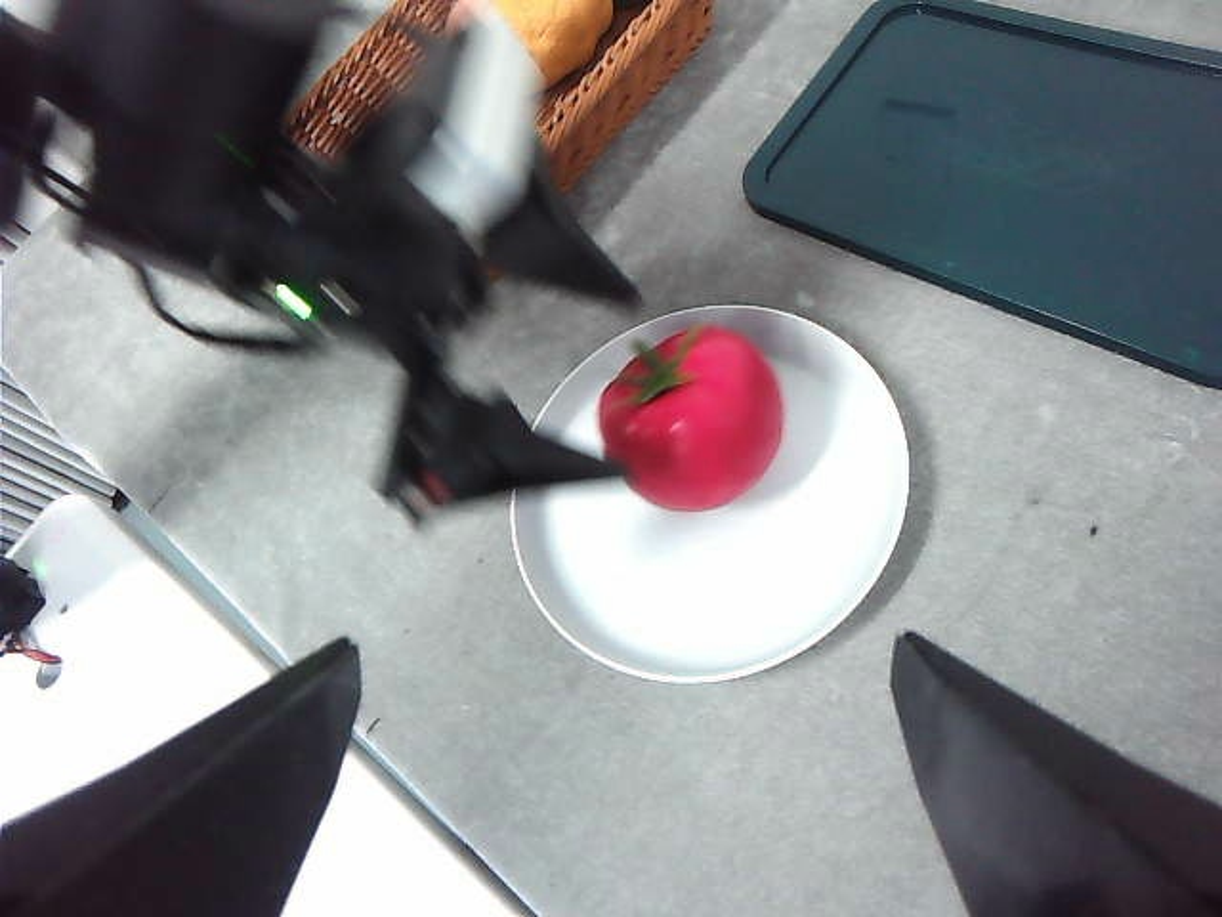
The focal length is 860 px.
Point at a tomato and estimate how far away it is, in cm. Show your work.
Location: (694, 419)
Opposite edges: (664, 341), (723, 504)
Size in pixels = √((723 − 664)² + (504 − 341)²) = 173 px
Physical size ≈ 7.2 cm
Depth = focal length × physical size ÷ size in pixels = 860 × 7.2 ÷ 173 = 35.8 cm
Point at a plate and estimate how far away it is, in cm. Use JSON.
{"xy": [764, 574], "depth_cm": 37.6}
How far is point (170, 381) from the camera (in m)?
0.570
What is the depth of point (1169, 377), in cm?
35.9
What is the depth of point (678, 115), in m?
0.521
